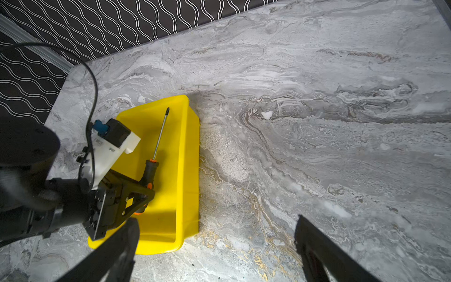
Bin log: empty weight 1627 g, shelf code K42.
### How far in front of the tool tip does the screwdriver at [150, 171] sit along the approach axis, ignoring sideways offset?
18.3 centimetres

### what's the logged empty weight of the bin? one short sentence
The bin's logged empty weight is 1627 g.

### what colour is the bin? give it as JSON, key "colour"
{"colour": "yellow"}

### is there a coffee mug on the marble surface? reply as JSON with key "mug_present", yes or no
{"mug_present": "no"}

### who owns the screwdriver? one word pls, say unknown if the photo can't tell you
Unknown

